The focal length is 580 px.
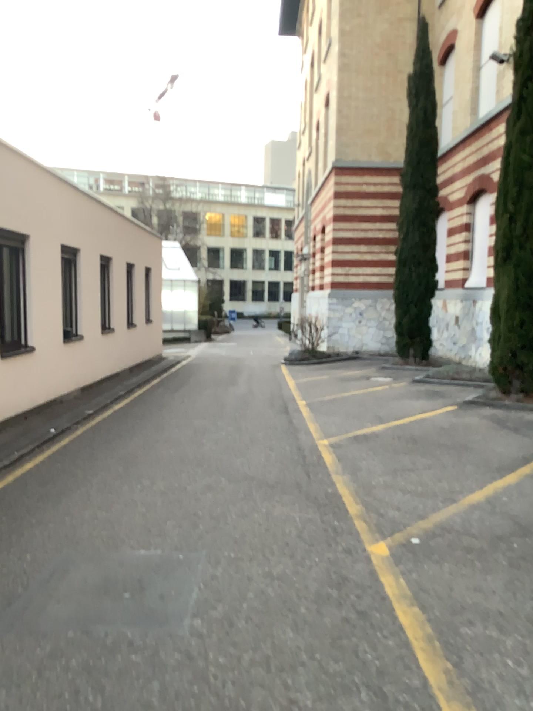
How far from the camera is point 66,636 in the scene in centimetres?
292

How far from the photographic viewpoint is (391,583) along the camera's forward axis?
3.45m

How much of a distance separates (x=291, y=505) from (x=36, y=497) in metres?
2.13

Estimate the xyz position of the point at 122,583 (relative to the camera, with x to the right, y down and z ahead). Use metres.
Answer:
(-0.86, 1.41, 3.49)

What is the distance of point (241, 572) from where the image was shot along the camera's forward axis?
364cm

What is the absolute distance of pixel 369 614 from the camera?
3.12 m

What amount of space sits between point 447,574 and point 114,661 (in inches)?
79.0

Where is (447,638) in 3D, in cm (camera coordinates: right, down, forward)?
(90, 144, 288)

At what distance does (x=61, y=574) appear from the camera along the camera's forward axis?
3600 millimetres

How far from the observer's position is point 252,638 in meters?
2.91

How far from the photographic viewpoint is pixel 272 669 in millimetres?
2676

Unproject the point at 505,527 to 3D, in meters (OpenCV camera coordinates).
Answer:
(1.75, 1.31, 4.25)

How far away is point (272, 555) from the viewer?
153 inches

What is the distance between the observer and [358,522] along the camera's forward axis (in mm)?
4359
